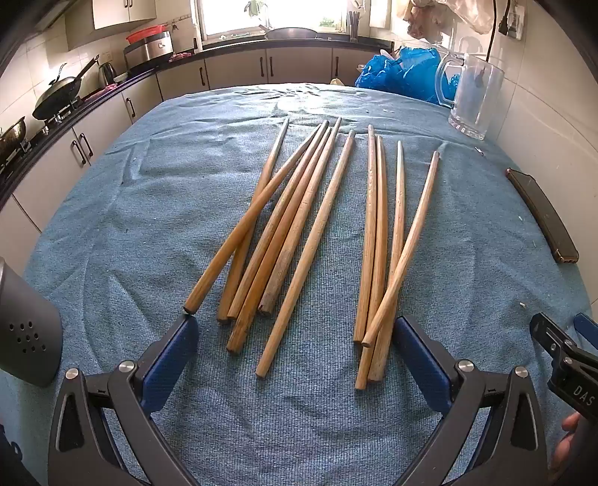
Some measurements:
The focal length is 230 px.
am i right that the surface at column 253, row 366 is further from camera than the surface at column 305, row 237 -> no
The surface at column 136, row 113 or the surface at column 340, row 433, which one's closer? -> surface at column 340, row 433
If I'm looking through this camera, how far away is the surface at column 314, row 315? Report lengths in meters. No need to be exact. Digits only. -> 0.12
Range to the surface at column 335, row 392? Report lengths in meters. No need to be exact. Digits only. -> 0.09
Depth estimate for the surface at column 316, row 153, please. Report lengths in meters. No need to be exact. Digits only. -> 0.20
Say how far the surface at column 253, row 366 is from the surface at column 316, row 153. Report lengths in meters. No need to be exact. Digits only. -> 0.18
